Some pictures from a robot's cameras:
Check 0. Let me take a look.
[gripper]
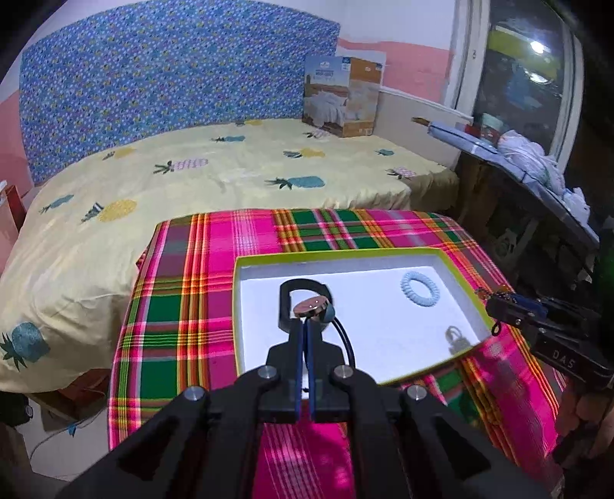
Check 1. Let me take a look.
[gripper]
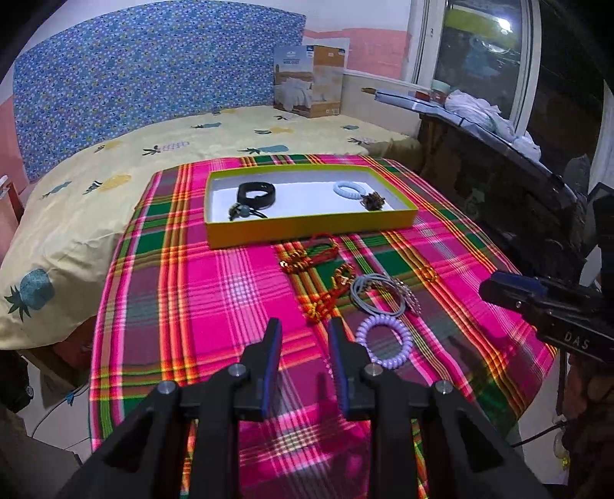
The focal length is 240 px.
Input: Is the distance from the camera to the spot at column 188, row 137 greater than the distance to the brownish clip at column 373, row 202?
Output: yes
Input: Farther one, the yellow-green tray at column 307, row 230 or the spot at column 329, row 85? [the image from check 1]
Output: the spot at column 329, row 85
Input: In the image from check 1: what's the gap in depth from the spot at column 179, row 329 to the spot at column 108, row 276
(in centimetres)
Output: 2.7 cm
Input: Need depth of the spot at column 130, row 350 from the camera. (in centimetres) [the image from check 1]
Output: 14.7 cm
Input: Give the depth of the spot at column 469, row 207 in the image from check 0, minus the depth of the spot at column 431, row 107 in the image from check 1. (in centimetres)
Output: 30.9 cm
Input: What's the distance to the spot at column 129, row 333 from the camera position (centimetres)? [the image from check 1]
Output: 15.7 cm
